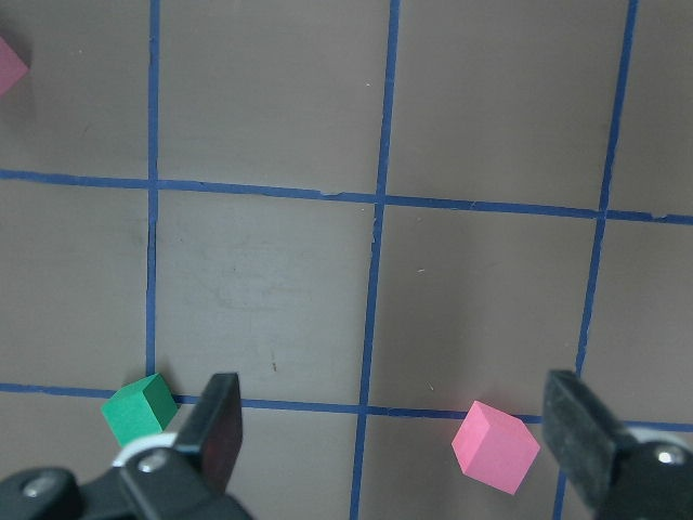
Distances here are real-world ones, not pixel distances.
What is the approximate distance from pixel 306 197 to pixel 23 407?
1.295ft

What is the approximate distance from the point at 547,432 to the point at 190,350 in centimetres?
47.9

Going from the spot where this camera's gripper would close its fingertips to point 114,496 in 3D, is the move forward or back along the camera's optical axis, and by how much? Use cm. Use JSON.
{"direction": "back", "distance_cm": 6.4}

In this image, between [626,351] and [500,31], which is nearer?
[500,31]

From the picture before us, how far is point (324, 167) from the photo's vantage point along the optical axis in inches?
20.78

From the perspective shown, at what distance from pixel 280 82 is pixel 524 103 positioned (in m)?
0.25

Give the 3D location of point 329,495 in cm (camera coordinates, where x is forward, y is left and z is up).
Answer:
(58.6, 2.9, -27.5)

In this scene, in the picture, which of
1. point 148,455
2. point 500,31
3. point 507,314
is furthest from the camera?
point 507,314

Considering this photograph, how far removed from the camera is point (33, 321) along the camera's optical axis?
54.7 centimetres

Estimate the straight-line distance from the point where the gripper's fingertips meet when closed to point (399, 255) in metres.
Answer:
0.39

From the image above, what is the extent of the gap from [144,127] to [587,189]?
1.530 feet

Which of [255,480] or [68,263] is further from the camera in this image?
[255,480]

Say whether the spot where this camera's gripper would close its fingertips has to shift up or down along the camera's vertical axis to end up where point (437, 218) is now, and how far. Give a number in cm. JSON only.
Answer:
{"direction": "up", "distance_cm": 8.1}

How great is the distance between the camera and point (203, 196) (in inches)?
20.87

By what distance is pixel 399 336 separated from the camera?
1.831ft

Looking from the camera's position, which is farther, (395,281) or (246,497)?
(246,497)

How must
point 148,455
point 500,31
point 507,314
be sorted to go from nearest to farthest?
point 148,455
point 500,31
point 507,314

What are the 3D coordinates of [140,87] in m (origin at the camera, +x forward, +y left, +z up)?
(0.512, 0.218, 0.173)

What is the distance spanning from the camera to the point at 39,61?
0.51 metres

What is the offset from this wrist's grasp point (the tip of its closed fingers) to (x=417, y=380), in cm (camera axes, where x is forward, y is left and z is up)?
(40.7, -5.8, -9.8)

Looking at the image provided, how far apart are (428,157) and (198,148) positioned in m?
0.24

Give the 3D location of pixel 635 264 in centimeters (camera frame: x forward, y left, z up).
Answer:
(55.1, -30.5, -0.7)

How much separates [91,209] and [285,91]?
23.7 cm

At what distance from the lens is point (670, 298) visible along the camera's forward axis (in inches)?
21.96

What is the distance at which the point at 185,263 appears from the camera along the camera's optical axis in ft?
1.77

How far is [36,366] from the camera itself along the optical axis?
21.84 inches

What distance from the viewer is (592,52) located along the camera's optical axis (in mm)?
515
